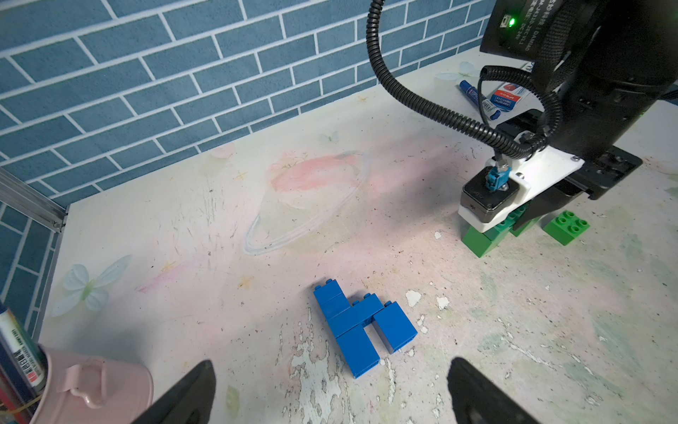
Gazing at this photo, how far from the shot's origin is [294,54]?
476mm

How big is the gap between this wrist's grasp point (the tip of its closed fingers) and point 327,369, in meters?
0.202

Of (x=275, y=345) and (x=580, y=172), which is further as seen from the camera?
(x=275, y=345)

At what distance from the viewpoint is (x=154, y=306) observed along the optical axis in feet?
1.099

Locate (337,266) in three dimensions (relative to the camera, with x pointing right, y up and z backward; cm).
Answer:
(0.8, -5.3, -33.5)

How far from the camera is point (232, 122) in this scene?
1.696 ft

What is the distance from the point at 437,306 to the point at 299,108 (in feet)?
1.575

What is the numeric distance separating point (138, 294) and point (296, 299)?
0.237 meters

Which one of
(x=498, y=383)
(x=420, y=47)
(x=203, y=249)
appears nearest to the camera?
(x=498, y=383)

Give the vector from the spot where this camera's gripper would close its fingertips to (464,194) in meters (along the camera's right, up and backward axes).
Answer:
(0.113, 0.076, -0.107)

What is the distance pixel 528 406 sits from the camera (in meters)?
0.234

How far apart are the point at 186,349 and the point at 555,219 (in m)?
0.505

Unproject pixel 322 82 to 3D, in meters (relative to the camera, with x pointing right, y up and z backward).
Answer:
(-0.021, 0.302, -0.535)

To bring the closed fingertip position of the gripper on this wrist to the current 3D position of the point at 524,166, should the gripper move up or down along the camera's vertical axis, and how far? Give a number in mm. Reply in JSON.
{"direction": "up", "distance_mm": 97}

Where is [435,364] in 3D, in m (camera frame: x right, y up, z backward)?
(0.115, -0.141, -0.261)

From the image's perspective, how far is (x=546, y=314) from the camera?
0.905 feet

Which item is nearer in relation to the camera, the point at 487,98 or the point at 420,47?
the point at 487,98

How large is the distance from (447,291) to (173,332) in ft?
1.174

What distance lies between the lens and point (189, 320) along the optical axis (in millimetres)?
319

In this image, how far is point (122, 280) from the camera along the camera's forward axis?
364 millimetres

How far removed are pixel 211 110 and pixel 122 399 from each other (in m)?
0.457

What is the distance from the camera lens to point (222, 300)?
32.9 centimetres

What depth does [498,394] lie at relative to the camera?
71 millimetres

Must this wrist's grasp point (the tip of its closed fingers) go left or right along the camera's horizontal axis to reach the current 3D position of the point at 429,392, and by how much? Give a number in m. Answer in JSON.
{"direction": "right", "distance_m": 0.103}

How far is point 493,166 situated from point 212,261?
369mm

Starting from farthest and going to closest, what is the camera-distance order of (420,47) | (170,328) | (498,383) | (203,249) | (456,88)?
(420,47)
(456,88)
(203,249)
(170,328)
(498,383)

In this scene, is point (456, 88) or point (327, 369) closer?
point (327, 369)
